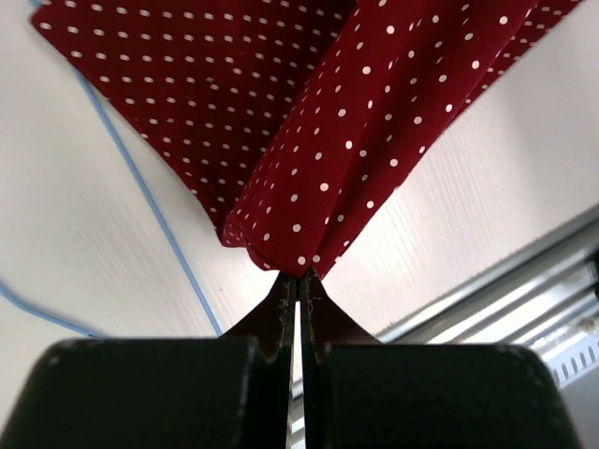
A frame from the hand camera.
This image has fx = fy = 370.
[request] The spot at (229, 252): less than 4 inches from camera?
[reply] No
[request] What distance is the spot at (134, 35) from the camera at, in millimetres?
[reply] 228 millimetres
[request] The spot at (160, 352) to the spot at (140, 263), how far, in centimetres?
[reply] 24.5 centimetres
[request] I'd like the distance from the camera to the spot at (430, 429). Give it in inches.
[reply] 1.2 inches
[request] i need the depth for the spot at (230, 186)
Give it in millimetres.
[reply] 250 millimetres
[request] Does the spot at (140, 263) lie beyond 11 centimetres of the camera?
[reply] Yes
